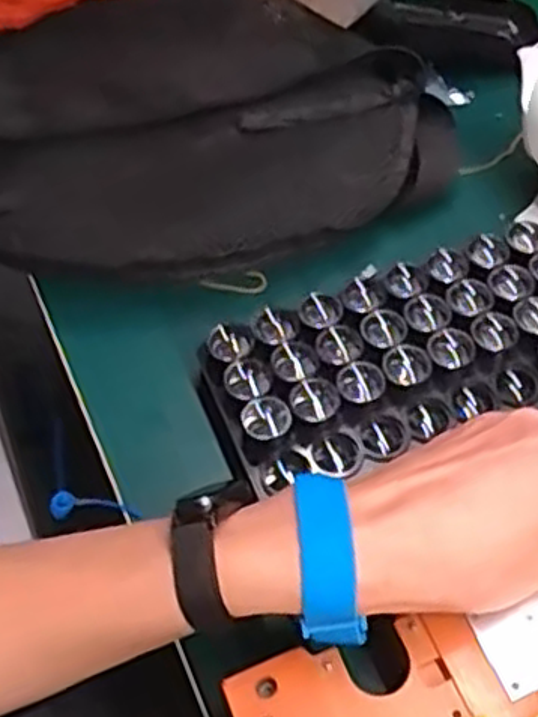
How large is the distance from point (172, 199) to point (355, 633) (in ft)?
0.883

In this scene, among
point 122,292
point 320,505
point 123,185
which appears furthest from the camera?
point 123,185

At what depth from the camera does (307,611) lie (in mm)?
319

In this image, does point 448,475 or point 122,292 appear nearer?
point 448,475

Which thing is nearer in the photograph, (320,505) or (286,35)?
(320,505)

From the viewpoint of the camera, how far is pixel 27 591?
1.057 feet

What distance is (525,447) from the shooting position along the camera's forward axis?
33.7cm

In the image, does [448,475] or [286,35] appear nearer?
[448,475]

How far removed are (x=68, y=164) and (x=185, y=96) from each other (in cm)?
8.0

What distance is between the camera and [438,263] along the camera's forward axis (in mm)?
450

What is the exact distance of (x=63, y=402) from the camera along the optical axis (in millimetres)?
1212

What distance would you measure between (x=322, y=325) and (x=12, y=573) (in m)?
0.183

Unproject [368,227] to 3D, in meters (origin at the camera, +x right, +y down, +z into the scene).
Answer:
(0.056, -0.073, 0.491)

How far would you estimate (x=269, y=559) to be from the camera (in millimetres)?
317

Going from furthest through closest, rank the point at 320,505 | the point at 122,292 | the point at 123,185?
the point at 123,185 → the point at 122,292 → the point at 320,505

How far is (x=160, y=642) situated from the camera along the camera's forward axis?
0.336 m

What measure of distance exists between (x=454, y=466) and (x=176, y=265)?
19.1 centimetres

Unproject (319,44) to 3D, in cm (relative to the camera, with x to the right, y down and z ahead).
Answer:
(3.1, -19.3, 54.3)

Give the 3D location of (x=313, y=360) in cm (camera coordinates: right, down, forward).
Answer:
(2.1, 0.0, 42.3)

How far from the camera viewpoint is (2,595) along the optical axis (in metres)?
0.323

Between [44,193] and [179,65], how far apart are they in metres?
0.112

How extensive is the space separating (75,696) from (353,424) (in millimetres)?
301

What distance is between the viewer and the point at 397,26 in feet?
1.919
